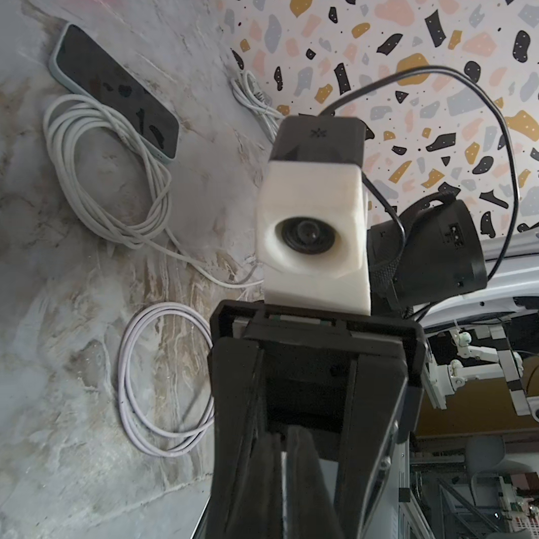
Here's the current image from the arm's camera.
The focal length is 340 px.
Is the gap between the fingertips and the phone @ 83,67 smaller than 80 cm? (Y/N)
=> Y
